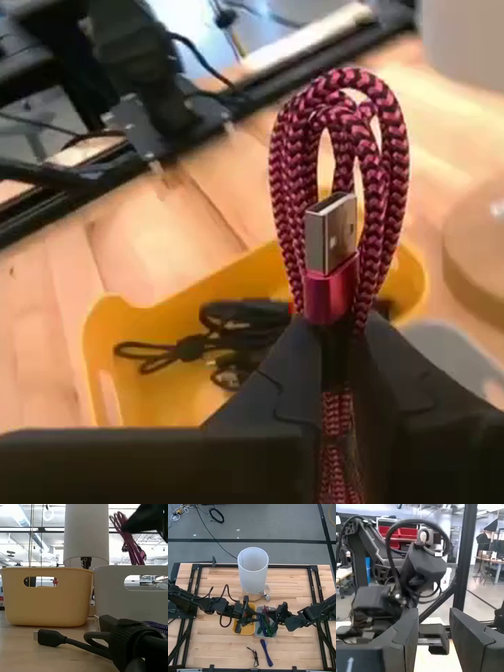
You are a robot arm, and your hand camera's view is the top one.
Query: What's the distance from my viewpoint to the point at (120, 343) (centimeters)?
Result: 33 centimeters
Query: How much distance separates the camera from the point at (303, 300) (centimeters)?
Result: 10 centimeters
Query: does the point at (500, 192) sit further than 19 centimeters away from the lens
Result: yep
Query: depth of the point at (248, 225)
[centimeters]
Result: 45 centimeters
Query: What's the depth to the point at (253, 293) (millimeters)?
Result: 359 millimeters
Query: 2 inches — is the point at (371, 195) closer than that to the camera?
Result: nope
